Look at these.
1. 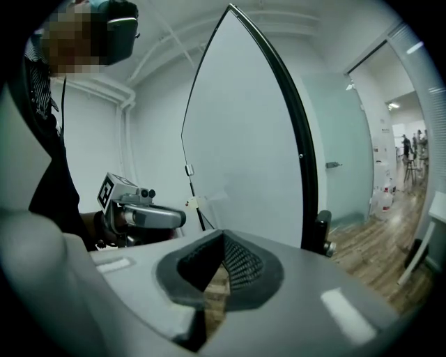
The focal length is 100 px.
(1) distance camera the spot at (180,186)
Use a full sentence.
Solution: The depth of the spot at (180,186) is 1.52 m.
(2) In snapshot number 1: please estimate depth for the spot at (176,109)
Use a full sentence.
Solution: Measured from the camera, the spot at (176,109) is 1.38 m away.
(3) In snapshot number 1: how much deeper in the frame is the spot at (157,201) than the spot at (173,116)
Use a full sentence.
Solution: From the viewpoint, the spot at (157,201) is farther than the spot at (173,116) by approximately 0.21 m.
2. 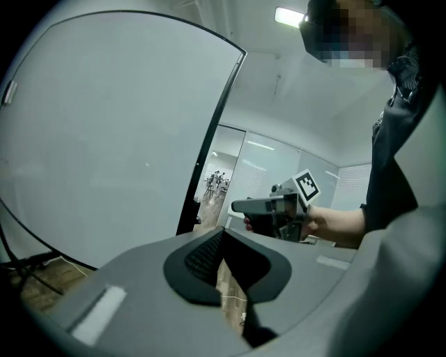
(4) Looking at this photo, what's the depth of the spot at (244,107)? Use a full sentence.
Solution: The distance from the camera to the spot at (244,107) comes out to 2.18 m.
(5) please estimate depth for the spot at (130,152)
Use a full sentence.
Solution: The spot at (130,152) lies at roughly 0.19 m from the camera.
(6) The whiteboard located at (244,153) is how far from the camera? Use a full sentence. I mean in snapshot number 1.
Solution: The depth of the whiteboard located at (244,153) is 0.25 m.
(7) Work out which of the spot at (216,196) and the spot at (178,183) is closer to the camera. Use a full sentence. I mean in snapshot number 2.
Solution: From the camera's viewpoint, the closer of the spot at (216,196) and the spot at (178,183) is the spot at (178,183).
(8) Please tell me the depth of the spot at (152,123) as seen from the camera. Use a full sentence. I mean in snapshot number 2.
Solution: The spot at (152,123) is at a depth of 0.21 m.
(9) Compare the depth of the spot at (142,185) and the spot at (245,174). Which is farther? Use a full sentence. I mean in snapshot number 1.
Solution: Of the two, the spot at (142,185) and the spot at (245,174), the farther is the spot at (142,185).
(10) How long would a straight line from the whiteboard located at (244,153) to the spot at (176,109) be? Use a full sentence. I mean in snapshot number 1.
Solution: The distance from the whiteboard located at (244,153) to the spot at (176,109) is 1.68 m.
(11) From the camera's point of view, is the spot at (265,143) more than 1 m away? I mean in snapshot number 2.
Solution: Yes.
